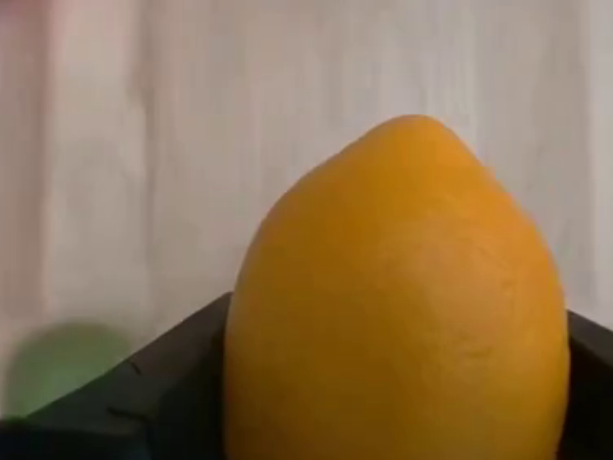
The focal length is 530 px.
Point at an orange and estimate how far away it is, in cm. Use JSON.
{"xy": [395, 369], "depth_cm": 6.8}
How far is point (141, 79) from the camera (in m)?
0.228
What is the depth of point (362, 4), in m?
0.229
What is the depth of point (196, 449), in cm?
7.5
